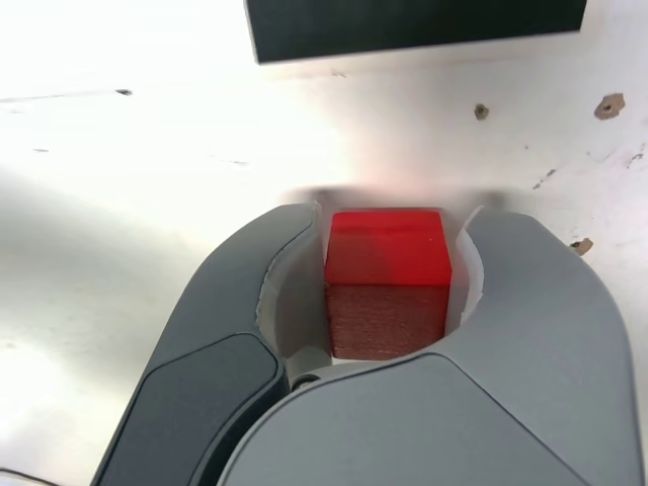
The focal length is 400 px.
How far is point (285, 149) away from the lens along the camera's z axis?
14.9 centimetres

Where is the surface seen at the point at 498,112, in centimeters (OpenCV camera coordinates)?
(5.9, -4.3, 12.9)

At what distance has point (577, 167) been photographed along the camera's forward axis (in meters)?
0.136

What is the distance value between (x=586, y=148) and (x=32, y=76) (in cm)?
20.0

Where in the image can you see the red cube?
[389,279]

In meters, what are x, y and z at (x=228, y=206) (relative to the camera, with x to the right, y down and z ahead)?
(-0.039, -0.016, 0.168)

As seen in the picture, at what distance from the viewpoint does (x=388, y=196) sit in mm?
154

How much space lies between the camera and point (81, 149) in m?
0.162

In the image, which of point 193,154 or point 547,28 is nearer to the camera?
point 547,28

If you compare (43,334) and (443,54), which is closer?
(443,54)

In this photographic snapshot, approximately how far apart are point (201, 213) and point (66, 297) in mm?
113

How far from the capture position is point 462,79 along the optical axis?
4.93 inches

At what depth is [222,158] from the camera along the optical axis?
155mm

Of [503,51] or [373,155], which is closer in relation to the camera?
[503,51]

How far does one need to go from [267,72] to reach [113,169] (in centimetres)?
8.1

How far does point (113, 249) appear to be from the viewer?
0.193m

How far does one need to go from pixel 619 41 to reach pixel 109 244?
0.213 meters

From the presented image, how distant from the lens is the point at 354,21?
120 mm
